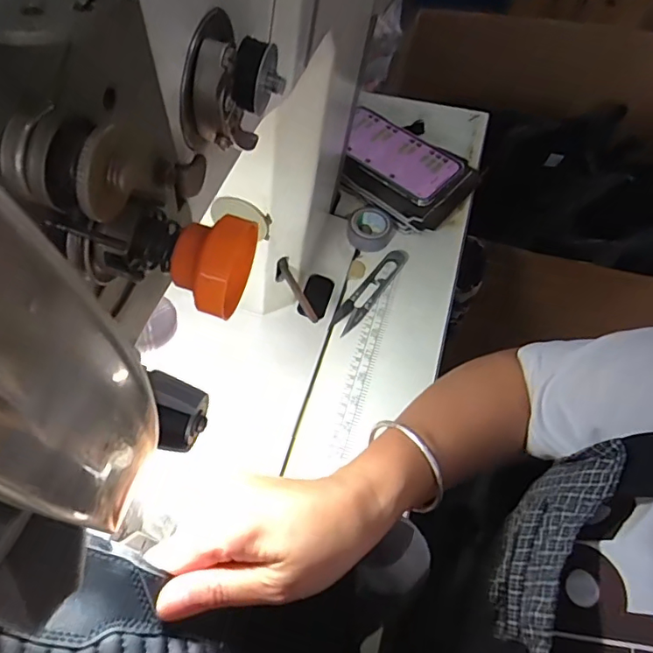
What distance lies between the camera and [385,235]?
1.870 ft

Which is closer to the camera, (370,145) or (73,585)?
(73,585)

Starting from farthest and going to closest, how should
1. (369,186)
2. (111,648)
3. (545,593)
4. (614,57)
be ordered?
(614,57)
(369,186)
(545,593)
(111,648)

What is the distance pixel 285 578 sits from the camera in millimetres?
254

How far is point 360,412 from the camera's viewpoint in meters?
0.482

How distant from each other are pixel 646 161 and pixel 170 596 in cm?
130.9

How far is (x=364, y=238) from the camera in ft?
1.856

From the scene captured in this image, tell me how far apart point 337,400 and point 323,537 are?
0.226m

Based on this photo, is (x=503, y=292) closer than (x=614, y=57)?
Yes

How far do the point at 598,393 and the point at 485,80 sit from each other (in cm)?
102.0

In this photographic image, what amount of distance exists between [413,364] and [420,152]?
25.9 centimetres

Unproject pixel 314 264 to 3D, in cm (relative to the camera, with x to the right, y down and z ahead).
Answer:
(-1.3, -6.6, 56.1)

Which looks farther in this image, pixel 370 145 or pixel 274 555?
pixel 370 145

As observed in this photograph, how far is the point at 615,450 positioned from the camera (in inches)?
11.59

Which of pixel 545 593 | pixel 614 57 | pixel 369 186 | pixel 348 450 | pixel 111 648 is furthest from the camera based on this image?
pixel 614 57

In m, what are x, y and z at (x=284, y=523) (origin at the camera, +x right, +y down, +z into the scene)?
(-0.021, 0.097, 0.261)

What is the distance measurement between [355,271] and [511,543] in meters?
0.313

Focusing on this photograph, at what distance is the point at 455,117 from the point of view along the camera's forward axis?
2.258 ft

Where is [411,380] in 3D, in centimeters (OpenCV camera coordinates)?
(8.1, 5.1, 49.8)

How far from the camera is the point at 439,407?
369 mm

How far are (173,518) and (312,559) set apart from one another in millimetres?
188

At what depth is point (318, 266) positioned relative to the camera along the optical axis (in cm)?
56.1

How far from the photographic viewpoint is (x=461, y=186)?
0.594m
